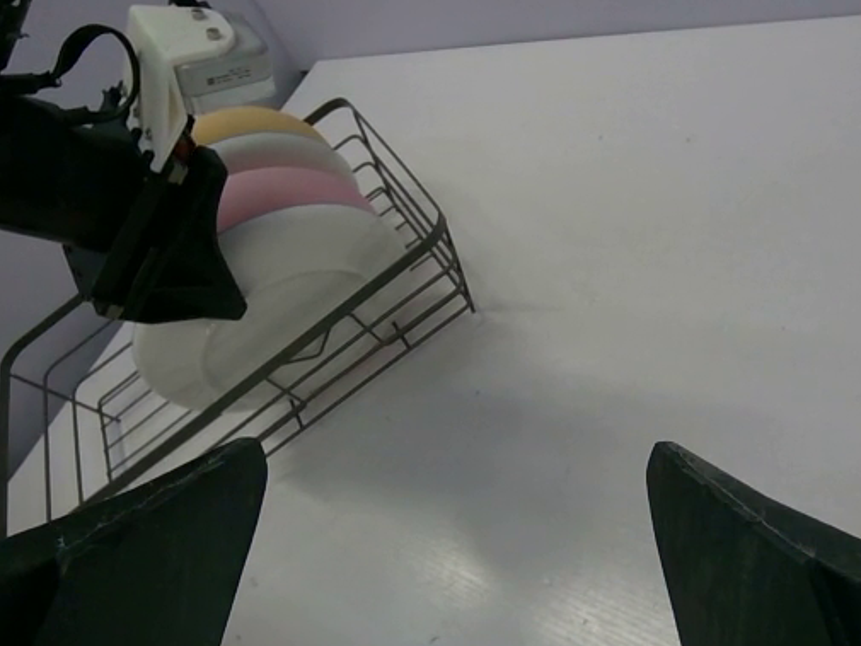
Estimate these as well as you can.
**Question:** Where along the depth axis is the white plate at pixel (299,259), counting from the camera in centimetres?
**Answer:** approx. 42.3 centimetres

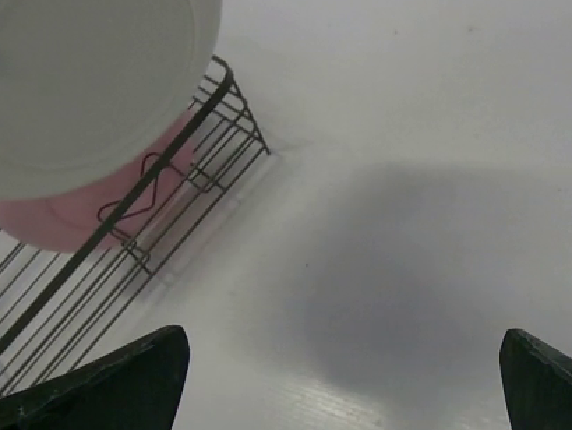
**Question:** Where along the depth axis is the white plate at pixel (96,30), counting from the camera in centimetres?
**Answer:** approx. 26.6 centimetres

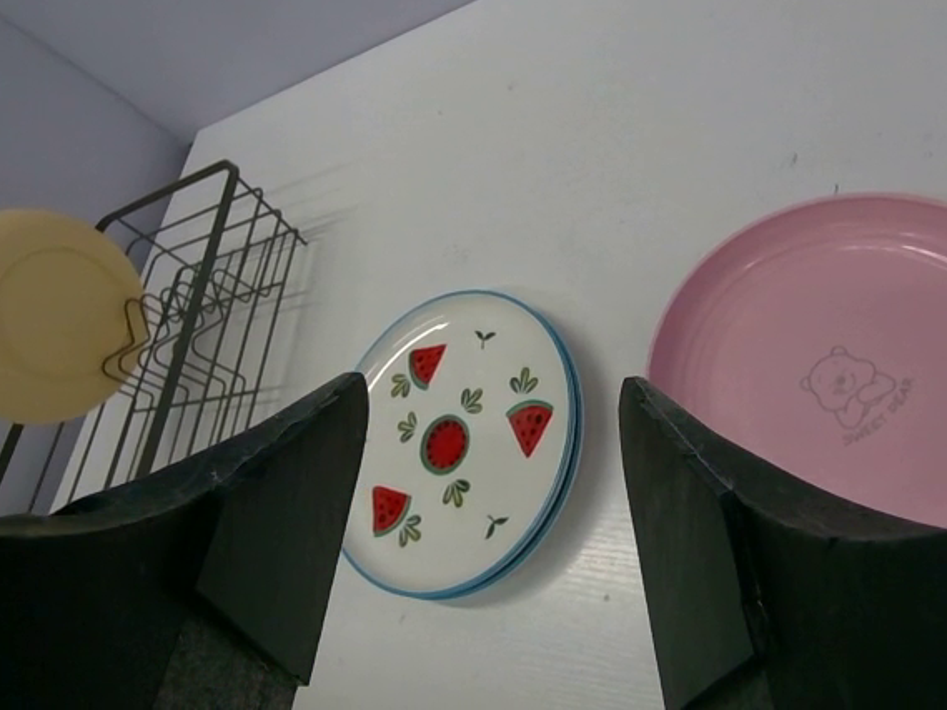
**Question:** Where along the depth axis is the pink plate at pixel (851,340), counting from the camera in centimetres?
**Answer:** approx. 33.9 centimetres

